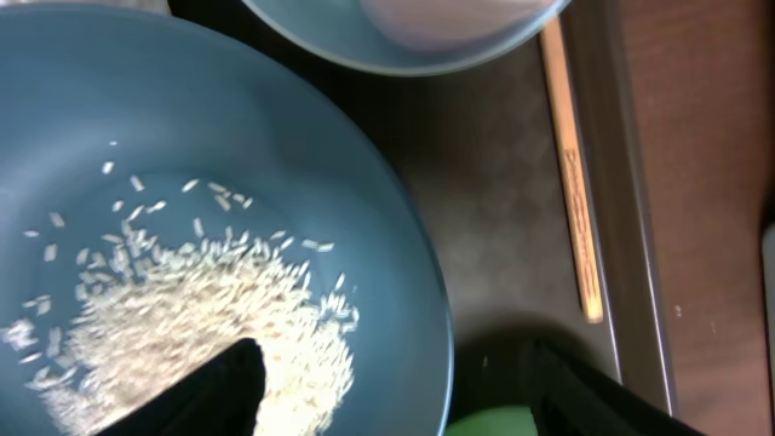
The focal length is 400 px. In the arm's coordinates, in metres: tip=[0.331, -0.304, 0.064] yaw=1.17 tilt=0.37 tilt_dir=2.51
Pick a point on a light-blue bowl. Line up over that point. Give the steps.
Light-blue bowl: pixel (329, 26)
Going straight down, the gripper lands at: (375, 291)
Gap right in the image ≈ -0.015 m
Gap up in the image ≈ 0.087 m
Image right, in the arm's axes = (cos(yaw), sin(yaw)) = (cos(1.17), sin(1.17)) = (0.390, 0.921)
Image up, in the arm's axes = (-sin(yaw), cos(yaw)) = (-0.921, 0.390)
Move = gap right × image right + gap up × image up = -0.015 × (0.390, 0.921) + 0.087 × (-0.921, 0.390) = (-0.086, 0.020) m
New position = tip + move = (0.331, -0.304) + (-0.086, 0.020) = (0.245, -0.284) m
Distance to move = √((-0.086)² + 0.020²) = 0.088 m
Lined up to begin with (within 0.02 m)? 0.088 ≥ 0.02, so no
